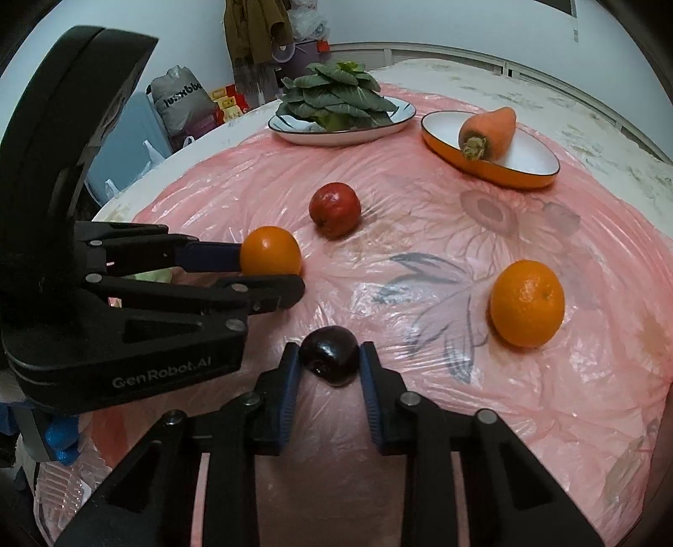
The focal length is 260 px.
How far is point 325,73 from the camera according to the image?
0.20 meters

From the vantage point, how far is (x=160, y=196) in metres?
0.23

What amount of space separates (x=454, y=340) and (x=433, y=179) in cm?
13.9

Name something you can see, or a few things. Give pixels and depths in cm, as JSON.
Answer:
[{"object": "dark plum", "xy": [330, 356], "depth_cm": 10.7}]

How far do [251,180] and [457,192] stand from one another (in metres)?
0.18

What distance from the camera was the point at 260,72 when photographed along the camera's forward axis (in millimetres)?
1230

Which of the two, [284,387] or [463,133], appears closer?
[284,387]

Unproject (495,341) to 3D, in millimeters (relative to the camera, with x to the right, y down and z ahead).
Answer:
(85, 30, 110)

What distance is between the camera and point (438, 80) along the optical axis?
444mm

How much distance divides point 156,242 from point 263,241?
0.202ft

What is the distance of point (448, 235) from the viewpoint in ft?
0.50

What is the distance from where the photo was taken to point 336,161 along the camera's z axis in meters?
0.22

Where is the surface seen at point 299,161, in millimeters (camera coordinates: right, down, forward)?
(-28, -115, 227)

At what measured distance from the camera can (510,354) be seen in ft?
0.34

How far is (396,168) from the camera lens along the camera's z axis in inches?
7.97

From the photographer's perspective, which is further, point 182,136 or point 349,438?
point 182,136

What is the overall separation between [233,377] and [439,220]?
0.520ft

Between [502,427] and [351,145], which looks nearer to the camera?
[502,427]
